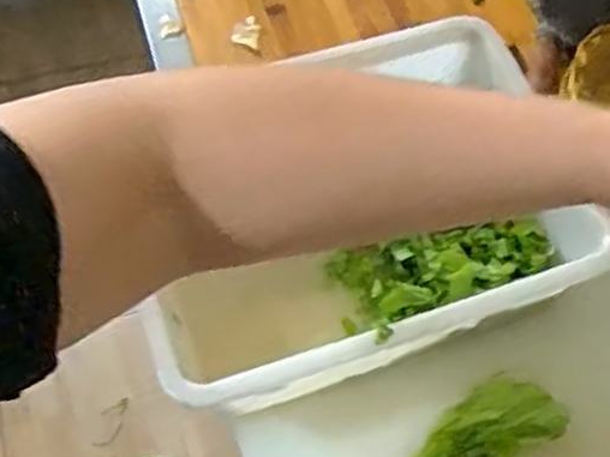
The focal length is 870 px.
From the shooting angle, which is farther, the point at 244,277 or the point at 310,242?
the point at 244,277

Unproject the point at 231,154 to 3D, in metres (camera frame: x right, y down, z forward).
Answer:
(-0.028, -0.028, 0.334)

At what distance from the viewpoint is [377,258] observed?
0.693m

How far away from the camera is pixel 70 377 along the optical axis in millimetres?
1520

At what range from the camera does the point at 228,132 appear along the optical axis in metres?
0.332

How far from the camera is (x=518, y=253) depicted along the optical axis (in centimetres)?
67.5

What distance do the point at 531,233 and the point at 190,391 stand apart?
0.975 feet

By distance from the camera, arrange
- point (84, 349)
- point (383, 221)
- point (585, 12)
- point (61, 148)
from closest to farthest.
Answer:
point (61, 148)
point (383, 221)
point (585, 12)
point (84, 349)

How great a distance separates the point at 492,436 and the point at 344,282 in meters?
0.167

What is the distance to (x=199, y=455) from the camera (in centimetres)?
144.8

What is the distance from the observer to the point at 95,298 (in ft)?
1.143

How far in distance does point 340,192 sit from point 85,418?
1269mm

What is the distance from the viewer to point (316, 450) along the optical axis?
24.24 inches

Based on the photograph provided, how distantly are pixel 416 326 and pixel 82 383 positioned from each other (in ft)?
3.507

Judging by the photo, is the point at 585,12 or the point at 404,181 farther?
the point at 585,12

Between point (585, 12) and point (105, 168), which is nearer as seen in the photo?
point (105, 168)

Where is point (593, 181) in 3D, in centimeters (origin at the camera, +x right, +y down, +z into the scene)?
(11.9, -1.9, 35.1)

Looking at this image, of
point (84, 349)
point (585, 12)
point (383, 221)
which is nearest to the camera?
point (383, 221)

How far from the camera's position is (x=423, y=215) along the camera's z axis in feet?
1.173

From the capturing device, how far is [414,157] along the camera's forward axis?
34.0 cm

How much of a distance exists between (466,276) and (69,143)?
0.402m

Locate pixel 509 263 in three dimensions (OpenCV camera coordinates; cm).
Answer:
(16.0, 2.7, 66.9)

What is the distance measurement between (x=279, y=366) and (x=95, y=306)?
0.223 metres
